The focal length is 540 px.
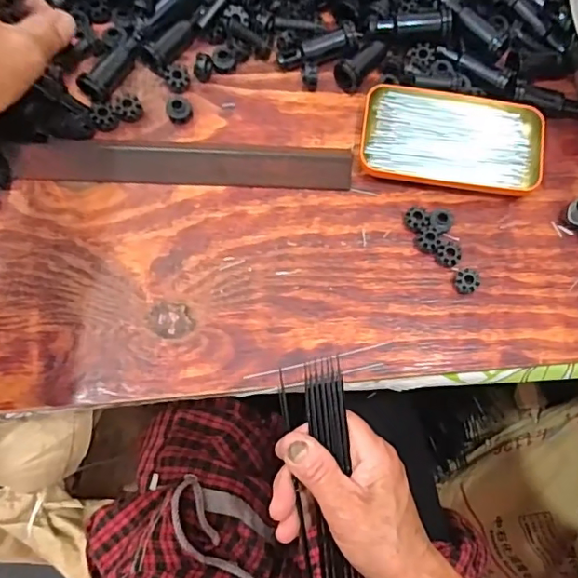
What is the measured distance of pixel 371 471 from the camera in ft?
1.08

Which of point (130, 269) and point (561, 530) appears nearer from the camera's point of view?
point (130, 269)

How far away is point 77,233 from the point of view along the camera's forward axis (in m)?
0.44

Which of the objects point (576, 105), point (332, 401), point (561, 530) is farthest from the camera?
point (561, 530)

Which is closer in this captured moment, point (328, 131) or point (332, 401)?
point (332, 401)

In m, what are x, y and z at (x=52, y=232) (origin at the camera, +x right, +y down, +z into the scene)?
(-0.175, -0.040, 0.442)

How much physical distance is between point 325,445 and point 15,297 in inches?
10.04

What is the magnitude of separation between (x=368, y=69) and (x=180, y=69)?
0.15 m

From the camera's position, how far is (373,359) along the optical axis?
398 millimetres

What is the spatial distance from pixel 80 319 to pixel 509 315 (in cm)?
32.7

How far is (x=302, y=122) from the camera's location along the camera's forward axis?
1.502 feet

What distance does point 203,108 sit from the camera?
1.517 feet

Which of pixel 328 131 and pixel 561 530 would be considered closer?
pixel 328 131

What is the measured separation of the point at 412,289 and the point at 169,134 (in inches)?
9.02

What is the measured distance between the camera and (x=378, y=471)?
32.7 cm

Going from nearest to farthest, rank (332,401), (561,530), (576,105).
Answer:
(332,401), (576,105), (561,530)

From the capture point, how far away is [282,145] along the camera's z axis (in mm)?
455

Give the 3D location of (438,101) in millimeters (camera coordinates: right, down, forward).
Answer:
(125, -152, 451)

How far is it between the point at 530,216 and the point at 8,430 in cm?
65.4

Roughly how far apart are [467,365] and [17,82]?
1.148 ft

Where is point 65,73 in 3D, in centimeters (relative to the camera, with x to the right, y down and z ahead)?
(-17.0, -16.4, 47.1)

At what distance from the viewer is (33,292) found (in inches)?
16.89

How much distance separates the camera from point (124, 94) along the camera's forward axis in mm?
463
